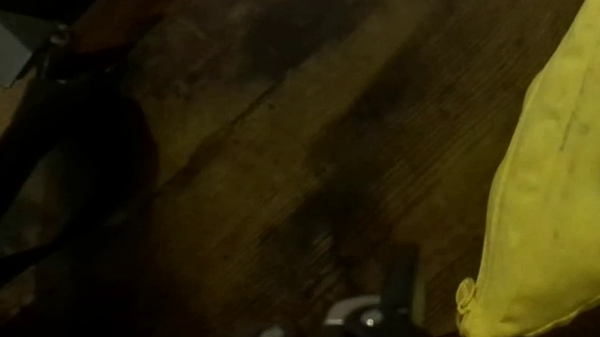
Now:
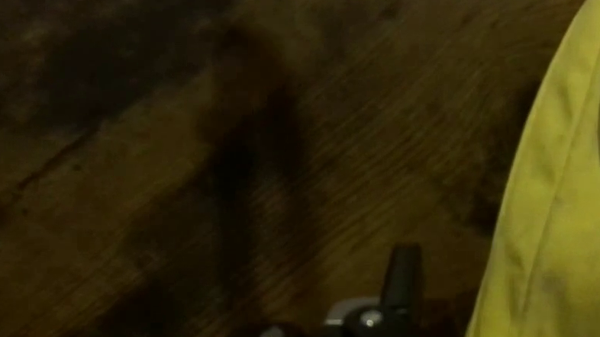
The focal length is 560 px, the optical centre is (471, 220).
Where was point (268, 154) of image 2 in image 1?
[404, 86]
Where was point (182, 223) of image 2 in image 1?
[346, 141]
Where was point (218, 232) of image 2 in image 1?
[372, 145]
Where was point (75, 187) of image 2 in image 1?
[271, 121]
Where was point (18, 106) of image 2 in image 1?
[229, 65]
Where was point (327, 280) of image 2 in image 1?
[450, 175]
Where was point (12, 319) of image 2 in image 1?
[230, 221]
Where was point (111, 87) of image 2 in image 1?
[293, 46]
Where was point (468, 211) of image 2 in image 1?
hidden
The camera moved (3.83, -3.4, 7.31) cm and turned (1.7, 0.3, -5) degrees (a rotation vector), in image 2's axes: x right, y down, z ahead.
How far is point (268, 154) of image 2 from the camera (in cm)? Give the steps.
In image 1: (404, 86)
Lens distortion: small
Without the rotation = (404, 86) rotated by (-1.7, -0.3, 5) degrees = (413, 98)
Parallax in x = 413 - 268 = 145 px
Pixels from centre = 413 - 471 = -58 px
Depth = (focal length · move right - pixels from centre · move ahead) / parallax = (560 · 3.83 - (-58) · 7.31) / 145 = (2144.8 - (-423.98)) / 145 = 2568.78 / 145 = 17.7 cm
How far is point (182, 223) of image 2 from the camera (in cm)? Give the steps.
In image 1: (346, 141)
Lens distortion: small
Without the rotation = (346, 141) rotated by (-1.7, -0.3, 5) degrees = (350, 147)
Parallax in x = 350 - 182 = 168 px
Pixels from centre = 350 - 471 = -121 px
Depth = (focal length · move right - pixels from centre · move ahead) / parallax = (560 · 3.83 - (-121) · 7.31) / 168 = (2144.8 - (-884.51)) / 168 = 3029.31 / 168 = 18.0 cm
